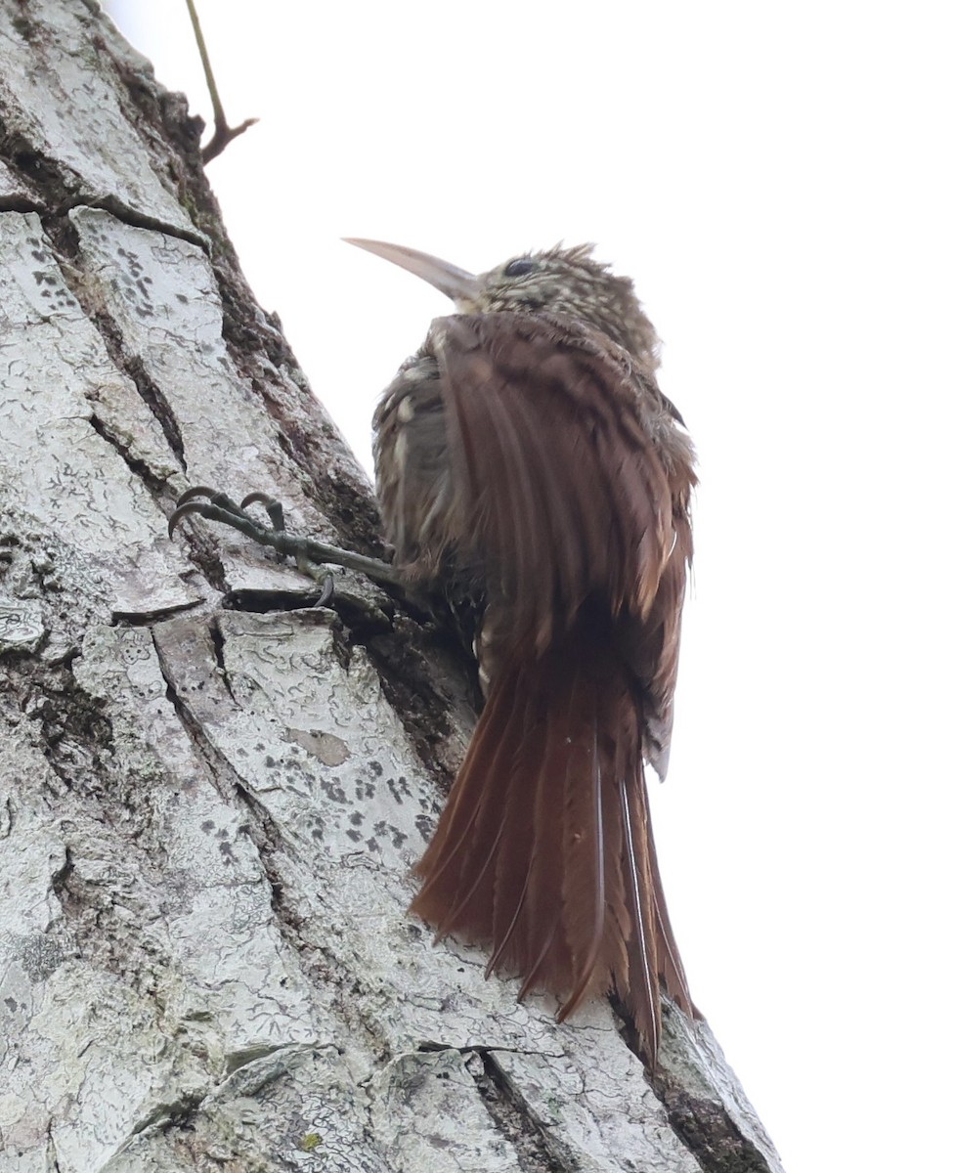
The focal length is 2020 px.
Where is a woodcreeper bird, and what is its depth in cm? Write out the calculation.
Location: (555, 609)
Edges: (520, 257), (579, 1002)
Apparent span = √((579 − 520)² + (1002 − 257)²) = 747 px
True span ≈ 15.5 cm
Distance from the camera = focal length × true span / apparent span = 2020 × 15.5 / 747 = 41.9 cm
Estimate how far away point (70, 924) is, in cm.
32.3
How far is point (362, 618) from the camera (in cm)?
40.0
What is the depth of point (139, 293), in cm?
43.3
